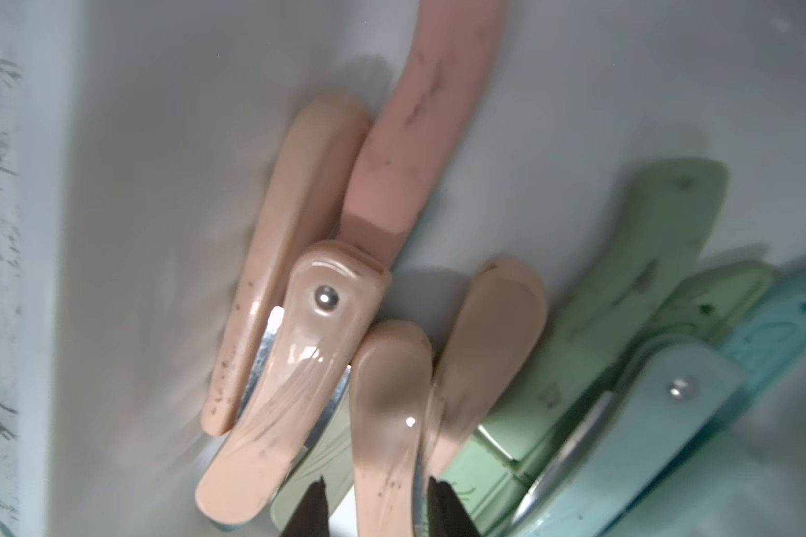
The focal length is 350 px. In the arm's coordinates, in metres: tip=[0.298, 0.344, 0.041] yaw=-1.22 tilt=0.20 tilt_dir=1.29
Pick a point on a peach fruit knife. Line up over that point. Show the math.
Peach fruit knife: at (388, 444)
Spot straight below the gripper: (389, 481)
Gap right in the picture: about 0.000 m
Gap up in the picture: about 0.012 m
Picture right, in the arm's axes = (cos(yaw), sin(yaw)) = (cos(-1.22), sin(-1.22)) = (0.344, -0.939)
Picture up, in the arm's axes = (-sin(yaw), cos(yaw)) = (0.939, 0.344)
Move = gap right * picture right + gap up * picture up = 0.000 * (0.344, -0.939) + 0.012 * (0.939, 0.344) = (0.011, 0.004) m
Target = tip + move = (0.298, 0.344) + (0.011, 0.004) = (0.309, 0.348) m
Length of the move = sqrt(0.011^2 + 0.004^2) = 0.012 m
Lined up before moving (within 0.02 m)? 0.012 < 0.02, so yes
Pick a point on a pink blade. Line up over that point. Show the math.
Pink blade: at (417, 133)
Spot straight below the gripper: (389, 481)
Gap right in the picture: about 0.005 m
Gap up in the picture: about 0.087 m
Picture right, in the arm's axes = (cos(yaw), sin(yaw)) = (cos(-1.22), sin(-1.22)) = (0.344, -0.939)
Picture up, in the arm's axes = (-sin(yaw), cos(yaw)) = (0.939, 0.344)
Move = gap right * picture right + gap up * picture up = 0.005 * (0.344, -0.939) + 0.087 * (0.939, 0.344) = (0.083, 0.025) m
Target = tip + move = (0.298, 0.344) + (0.083, 0.025) = (0.381, 0.369) m
Length of the move = sqrt(0.083^2 + 0.025^2) = 0.087 m
Lined up before moving (within 0.02 m)? 0.087 >= 0.02, so no
